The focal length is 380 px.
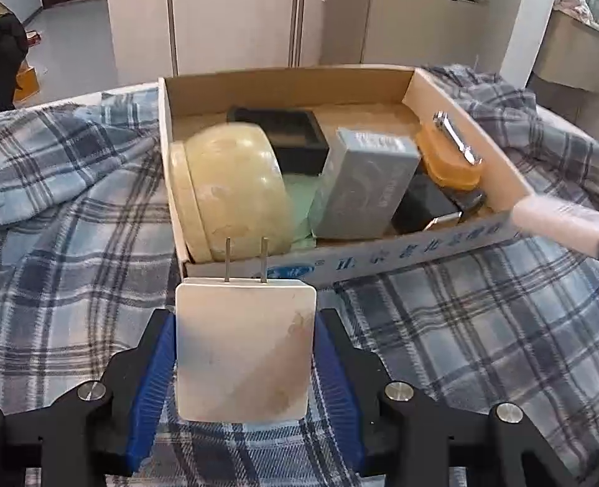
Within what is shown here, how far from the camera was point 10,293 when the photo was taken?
0.173m

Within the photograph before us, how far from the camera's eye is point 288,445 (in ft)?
0.510

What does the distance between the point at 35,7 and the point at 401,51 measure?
12.311ft

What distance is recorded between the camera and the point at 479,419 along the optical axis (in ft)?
0.248

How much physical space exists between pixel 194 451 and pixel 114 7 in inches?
65.91

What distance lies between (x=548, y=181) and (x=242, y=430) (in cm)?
35.3

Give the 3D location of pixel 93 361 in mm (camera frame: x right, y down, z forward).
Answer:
(-98, 59, 161)

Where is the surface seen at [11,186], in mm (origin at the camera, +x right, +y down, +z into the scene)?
(-193, -36, 203)

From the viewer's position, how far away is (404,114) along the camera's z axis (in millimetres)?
347

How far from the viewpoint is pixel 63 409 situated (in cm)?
6.3

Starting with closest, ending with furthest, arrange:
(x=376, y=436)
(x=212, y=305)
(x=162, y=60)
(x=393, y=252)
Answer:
(x=376, y=436) → (x=212, y=305) → (x=393, y=252) → (x=162, y=60)

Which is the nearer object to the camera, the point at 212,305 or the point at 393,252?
the point at 212,305

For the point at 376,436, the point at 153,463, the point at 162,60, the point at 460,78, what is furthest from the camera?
the point at 162,60

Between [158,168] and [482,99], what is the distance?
364mm

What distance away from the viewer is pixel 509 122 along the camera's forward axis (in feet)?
1.053

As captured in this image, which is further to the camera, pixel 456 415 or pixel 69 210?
pixel 69 210

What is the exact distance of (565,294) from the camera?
235mm

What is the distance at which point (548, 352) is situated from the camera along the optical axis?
20.2 cm

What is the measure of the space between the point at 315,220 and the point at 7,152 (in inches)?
9.09

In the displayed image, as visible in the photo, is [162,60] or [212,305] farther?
[162,60]

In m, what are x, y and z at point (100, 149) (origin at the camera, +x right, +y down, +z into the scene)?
(-0.149, -0.071, 0.255)

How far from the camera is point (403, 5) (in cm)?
110.8

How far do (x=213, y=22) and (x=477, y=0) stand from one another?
1092 millimetres
